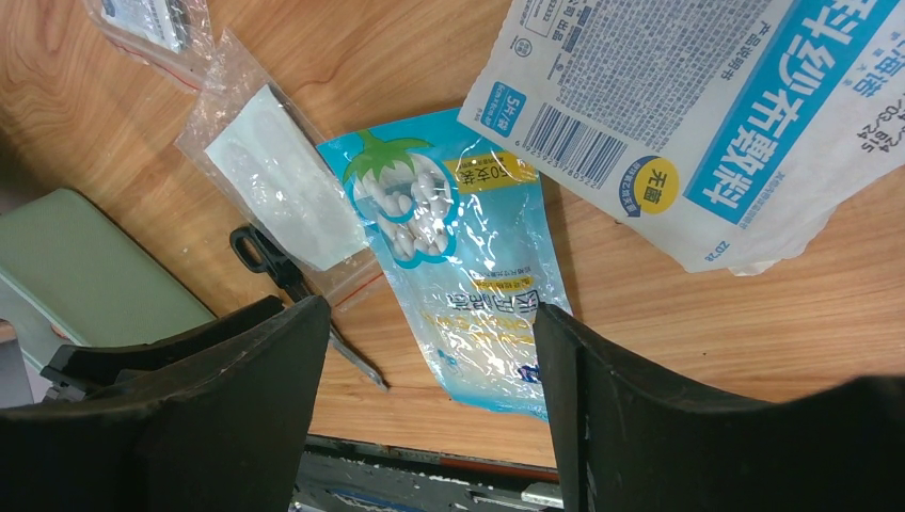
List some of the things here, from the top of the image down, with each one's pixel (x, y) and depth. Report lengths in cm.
clear plastic bag: [172, 36]; 21.1 cm
clear plastic bag: [241, 130]; 22.5 cm
white blue gauze package: [725, 133]; 11.9 cm
blue plastic packet: [455, 222]; 18.3 cm
black scissors: [251, 246]; 29.5 cm

